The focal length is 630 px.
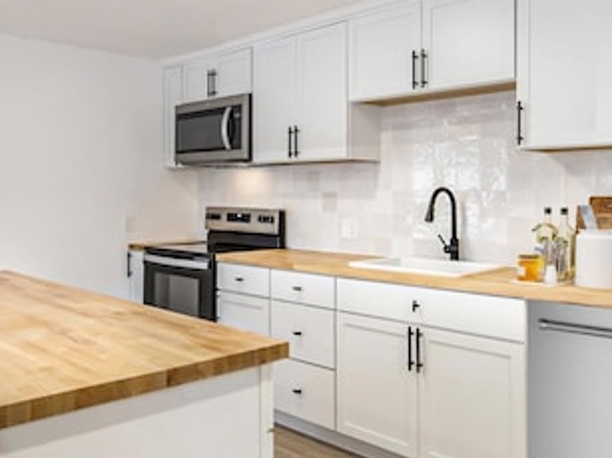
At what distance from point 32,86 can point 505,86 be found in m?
2.91

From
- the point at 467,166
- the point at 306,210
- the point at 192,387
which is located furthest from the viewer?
the point at 306,210

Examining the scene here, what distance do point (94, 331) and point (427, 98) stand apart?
240cm

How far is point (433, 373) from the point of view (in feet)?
9.17

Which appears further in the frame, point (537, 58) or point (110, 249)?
point (110, 249)

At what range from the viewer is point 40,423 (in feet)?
3.60

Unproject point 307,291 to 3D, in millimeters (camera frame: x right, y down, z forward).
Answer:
(-4, 323, 3285)

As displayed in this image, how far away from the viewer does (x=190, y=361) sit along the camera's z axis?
1329mm

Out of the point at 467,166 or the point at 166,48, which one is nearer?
the point at 467,166

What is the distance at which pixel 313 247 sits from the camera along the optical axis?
411cm

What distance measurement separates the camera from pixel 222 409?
4.62ft

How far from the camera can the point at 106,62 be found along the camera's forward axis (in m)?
4.38

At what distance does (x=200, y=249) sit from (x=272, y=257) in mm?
713

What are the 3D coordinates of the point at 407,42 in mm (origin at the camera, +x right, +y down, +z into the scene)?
(499, -947, 3232)

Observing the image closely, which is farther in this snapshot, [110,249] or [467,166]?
[110,249]

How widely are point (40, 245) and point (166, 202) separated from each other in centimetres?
107

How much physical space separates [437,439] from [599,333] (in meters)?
0.83

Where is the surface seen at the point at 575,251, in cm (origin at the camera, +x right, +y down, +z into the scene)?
(109, 9, 273)

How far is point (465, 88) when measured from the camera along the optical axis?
10.1 ft

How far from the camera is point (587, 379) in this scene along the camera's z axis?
239 centimetres

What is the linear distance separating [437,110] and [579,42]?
895 millimetres

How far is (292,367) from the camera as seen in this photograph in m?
3.37

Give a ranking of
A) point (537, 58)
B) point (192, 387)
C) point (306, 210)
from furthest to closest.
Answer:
point (306, 210) > point (537, 58) > point (192, 387)
